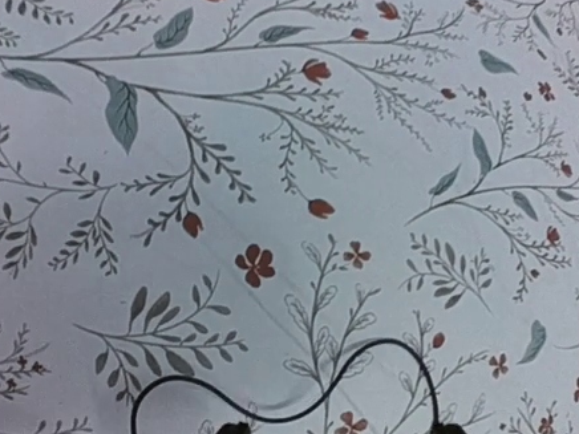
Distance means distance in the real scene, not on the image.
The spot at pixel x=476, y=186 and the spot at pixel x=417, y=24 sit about 11.0 cm from each other.
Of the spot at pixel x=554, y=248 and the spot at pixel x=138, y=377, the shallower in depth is the spot at pixel x=138, y=377.
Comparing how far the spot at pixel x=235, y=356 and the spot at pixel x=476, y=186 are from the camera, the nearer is the spot at pixel x=235, y=356.
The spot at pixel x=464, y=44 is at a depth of 26.2 cm.
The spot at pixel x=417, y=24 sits 25.6 cm from the camera.
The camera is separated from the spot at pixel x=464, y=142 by 23.5 cm.
